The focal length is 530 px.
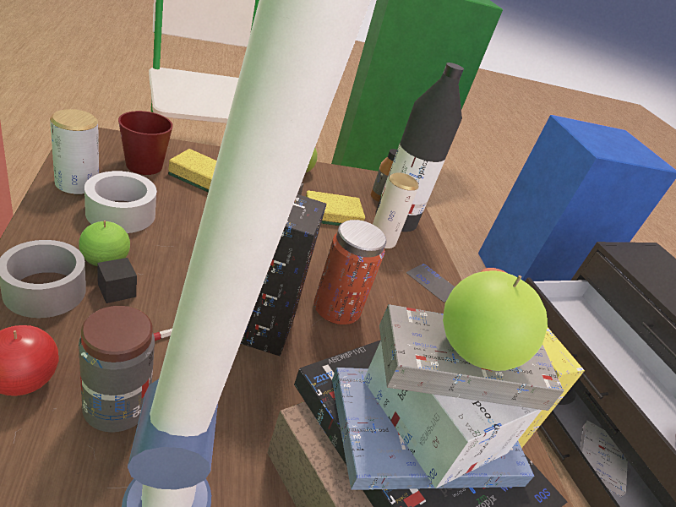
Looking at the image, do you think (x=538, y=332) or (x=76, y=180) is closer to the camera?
(x=538, y=332)

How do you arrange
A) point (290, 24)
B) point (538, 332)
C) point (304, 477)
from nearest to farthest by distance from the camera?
1. point (290, 24)
2. point (538, 332)
3. point (304, 477)

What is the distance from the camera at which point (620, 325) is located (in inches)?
67.21

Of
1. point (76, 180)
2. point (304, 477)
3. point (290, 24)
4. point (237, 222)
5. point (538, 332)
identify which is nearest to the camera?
point (290, 24)

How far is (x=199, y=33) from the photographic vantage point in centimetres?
215.1

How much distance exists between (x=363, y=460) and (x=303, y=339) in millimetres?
287

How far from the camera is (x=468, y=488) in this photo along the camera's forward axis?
19.25 inches

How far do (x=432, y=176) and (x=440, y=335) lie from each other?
21.36 inches

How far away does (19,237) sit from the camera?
747 mm

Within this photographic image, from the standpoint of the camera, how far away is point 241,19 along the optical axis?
2164 millimetres

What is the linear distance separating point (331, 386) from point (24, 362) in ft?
1.019

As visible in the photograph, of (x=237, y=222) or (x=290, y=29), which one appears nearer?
(x=290, y=29)

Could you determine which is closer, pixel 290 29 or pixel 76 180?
pixel 290 29

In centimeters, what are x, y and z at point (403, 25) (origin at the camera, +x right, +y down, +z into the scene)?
(26.9, -93.5, 215.8)

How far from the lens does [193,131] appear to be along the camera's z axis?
9.223ft

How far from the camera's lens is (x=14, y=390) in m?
0.534

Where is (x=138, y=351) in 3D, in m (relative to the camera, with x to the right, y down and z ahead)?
(-0.189, 0.092, 0.497)

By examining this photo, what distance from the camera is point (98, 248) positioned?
704mm

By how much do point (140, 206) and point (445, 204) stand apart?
2282 mm

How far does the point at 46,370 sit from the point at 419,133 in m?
0.658

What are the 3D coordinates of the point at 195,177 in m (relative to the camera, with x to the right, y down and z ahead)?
(-0.257, -0.137, 0.949)

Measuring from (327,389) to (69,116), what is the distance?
0.594 meters

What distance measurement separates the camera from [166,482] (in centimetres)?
40.6
